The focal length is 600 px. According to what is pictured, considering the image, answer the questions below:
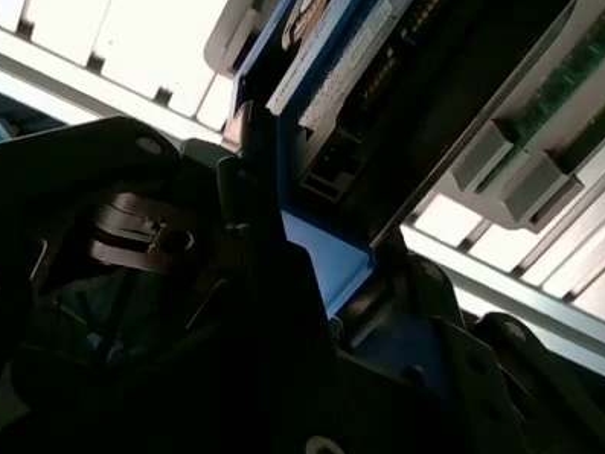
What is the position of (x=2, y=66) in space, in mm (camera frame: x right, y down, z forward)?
(-163, -87, 310)

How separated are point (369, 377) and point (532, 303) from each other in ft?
1.11

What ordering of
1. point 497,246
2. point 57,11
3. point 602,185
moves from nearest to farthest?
point 57,11
point 602,185
point 497,246

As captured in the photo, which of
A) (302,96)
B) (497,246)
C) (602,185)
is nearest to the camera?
(302,96)

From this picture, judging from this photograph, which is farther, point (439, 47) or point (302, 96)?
point (302, 96)

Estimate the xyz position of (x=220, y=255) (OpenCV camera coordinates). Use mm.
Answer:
(-14, 5, 100)

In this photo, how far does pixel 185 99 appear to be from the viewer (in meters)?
0.32

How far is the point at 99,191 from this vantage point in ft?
0.31

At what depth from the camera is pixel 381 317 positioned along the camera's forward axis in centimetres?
12.8

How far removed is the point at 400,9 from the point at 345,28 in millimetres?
20

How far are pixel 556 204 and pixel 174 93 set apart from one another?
0.687 ft

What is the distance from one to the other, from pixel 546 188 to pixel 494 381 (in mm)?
249

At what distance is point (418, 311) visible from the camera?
0.382ft

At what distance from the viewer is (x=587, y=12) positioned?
29.3 cm

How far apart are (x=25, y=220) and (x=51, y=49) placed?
0.858 feet

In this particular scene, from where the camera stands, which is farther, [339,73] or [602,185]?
[602,185]

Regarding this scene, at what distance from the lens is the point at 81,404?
0.213 feet

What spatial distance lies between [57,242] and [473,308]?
0.34 metres

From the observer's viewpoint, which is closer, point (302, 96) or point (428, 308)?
point (428, 308)

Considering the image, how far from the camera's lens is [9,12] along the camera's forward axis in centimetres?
29.5

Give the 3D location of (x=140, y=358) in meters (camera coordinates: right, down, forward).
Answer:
(-0.021, 0.017, 0.075)

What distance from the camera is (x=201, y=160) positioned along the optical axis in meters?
0.12

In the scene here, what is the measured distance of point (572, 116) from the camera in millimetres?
321
